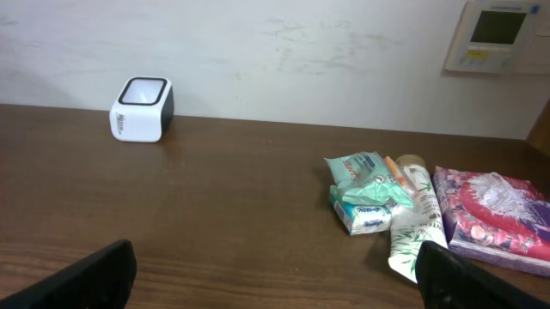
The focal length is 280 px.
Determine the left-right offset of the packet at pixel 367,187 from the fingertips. right 11.1 centimeters
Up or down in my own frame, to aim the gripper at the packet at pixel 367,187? down
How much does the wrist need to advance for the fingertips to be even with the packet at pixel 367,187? approx. 21.2 centimeters
